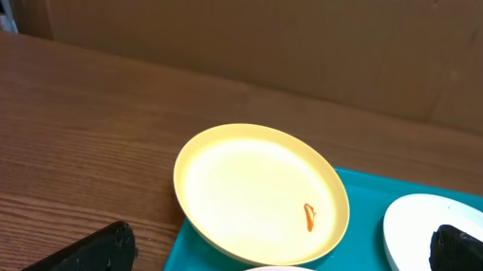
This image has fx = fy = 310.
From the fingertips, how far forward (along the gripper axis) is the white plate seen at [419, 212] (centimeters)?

about 21.3 cm

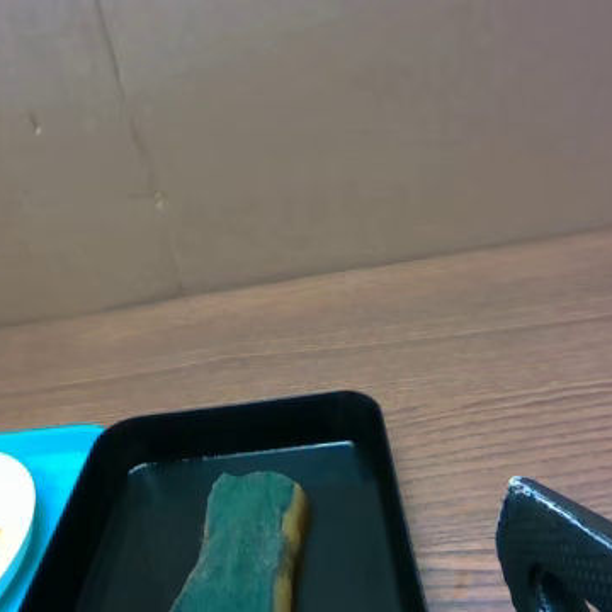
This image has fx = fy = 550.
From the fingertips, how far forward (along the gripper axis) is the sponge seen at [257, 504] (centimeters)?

about 15.5 cm

